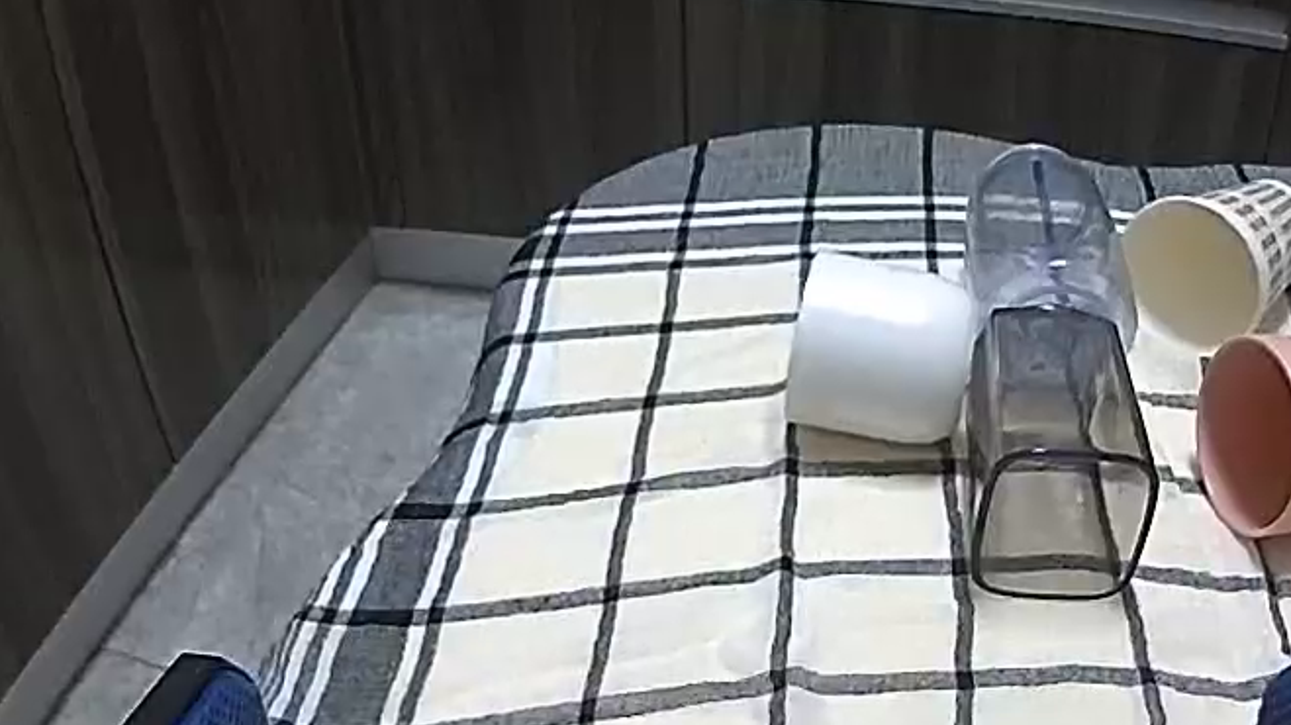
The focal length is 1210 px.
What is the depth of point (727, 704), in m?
0.364
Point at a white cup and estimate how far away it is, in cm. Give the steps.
Location: (878, 359)
Endpoints: (794, 333), (966, 366)
Apparent size = √((966 − 794)² + (366 − 333)²) = 175 px
Actual size ≈ 6.4 cm
Depth = focal length × actual size / apparent size = 1210 × 6.4 / 175 = 44.3 cm
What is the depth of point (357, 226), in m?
1.347
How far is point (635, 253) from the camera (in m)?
0.590
